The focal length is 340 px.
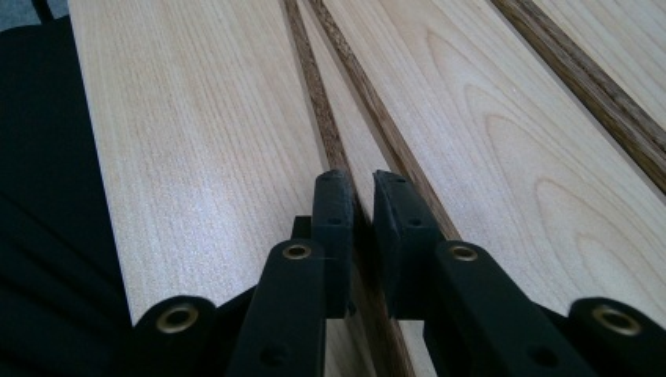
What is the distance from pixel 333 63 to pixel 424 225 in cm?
9.1

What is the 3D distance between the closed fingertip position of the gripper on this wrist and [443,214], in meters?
0.028

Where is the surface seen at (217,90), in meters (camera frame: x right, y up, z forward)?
(-0.045, 0.039, 0.135)

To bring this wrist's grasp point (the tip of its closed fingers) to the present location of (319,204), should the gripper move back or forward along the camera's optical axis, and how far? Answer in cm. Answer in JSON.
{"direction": "back", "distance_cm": 3.0}

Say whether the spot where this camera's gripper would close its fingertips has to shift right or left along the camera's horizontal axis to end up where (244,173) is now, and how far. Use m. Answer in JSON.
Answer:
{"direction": "left", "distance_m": 0.040}

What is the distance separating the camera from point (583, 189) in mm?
117

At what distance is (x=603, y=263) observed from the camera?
0.107 meters

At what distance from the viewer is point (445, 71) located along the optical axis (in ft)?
0.453

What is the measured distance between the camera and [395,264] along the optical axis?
0.075m

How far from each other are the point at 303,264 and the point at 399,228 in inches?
0.87

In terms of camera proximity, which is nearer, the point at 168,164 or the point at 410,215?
the point at 410,215

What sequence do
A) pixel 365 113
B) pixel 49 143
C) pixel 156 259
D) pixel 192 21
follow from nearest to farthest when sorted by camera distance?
1. pixel 156 259
2. pixel 365 113
3. pixel 192 21
4. pixel 49 143

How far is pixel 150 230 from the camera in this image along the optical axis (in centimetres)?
11.2

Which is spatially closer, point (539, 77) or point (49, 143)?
point (539, 77)

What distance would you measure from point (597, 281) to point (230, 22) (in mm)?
169

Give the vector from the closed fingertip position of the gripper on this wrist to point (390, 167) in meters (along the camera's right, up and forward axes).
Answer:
(0.012, 0.014, 0.009)

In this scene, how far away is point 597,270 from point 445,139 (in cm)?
6.3

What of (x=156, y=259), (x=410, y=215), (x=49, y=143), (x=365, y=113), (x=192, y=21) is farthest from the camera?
(x=49, y=143)

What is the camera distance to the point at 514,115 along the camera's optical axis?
0.129 metres

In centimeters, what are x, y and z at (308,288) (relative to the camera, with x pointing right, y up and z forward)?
(-0.4, -1.8, 6.0)

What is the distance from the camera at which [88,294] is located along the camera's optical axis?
0.476 ft

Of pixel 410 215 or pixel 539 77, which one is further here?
pixel 539 77

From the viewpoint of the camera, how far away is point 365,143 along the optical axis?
12.5 cm

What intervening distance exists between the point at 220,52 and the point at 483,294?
134 millimetres

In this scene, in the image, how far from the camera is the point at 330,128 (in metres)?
0.128

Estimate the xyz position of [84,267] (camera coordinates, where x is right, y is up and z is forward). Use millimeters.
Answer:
(-110, -35, 150)

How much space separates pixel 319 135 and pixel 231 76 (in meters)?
0.046
